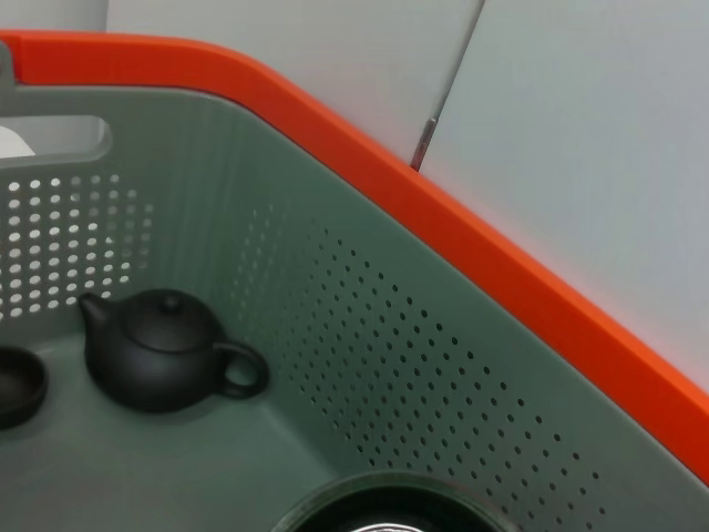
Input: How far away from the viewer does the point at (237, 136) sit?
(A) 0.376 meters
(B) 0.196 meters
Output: A
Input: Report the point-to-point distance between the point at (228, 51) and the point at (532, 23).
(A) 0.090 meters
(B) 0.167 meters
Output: B
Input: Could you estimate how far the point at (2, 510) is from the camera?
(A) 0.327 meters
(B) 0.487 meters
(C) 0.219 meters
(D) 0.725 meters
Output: A
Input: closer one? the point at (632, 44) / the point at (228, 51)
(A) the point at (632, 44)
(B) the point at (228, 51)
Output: A
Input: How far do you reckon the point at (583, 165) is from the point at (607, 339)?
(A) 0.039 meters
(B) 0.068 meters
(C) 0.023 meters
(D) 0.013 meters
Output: B
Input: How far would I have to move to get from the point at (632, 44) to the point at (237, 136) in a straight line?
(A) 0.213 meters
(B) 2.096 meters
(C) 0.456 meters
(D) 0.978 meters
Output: A
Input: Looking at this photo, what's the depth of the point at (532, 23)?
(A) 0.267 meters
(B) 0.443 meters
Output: A
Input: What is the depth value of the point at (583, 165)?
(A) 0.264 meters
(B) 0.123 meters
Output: A
